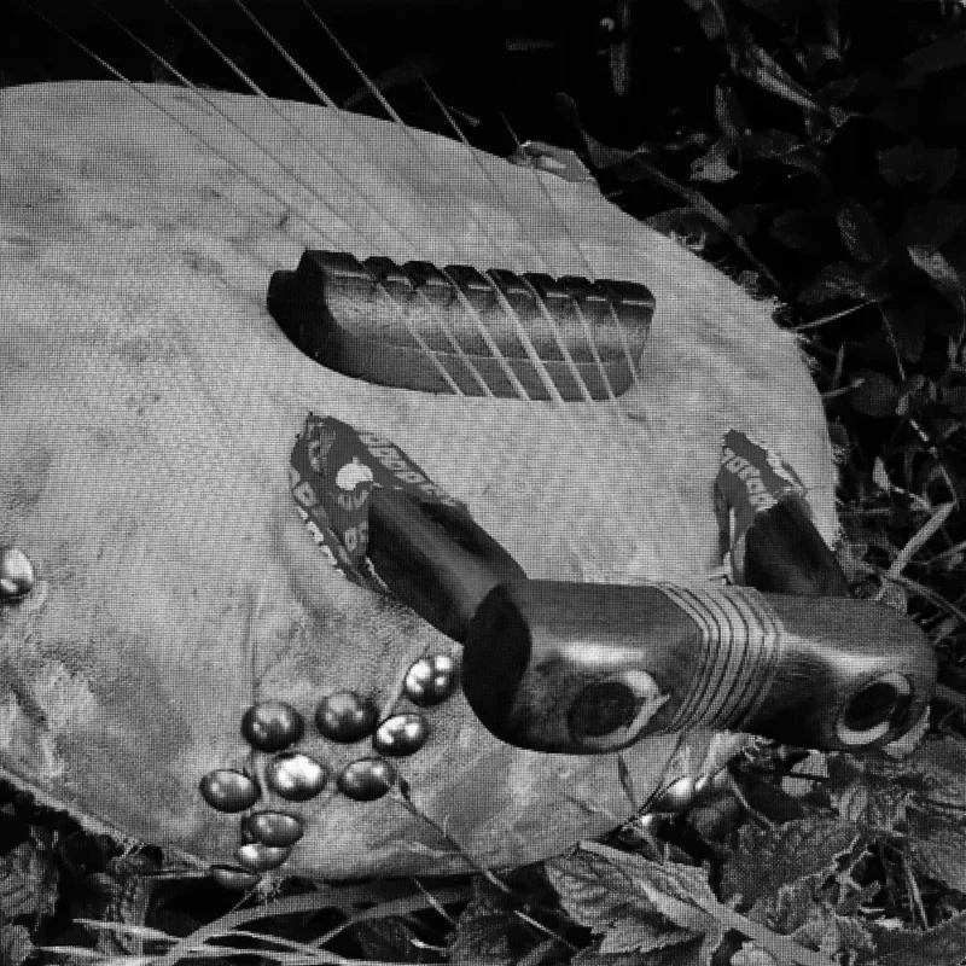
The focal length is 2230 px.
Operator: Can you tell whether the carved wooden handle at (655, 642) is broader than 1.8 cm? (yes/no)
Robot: yes
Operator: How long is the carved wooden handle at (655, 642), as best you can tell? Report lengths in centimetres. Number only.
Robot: 16.2
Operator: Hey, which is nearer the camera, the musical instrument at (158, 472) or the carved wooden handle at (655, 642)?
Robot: carved wooden handle
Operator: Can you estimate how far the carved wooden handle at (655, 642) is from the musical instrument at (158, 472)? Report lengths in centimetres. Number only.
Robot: 20.2
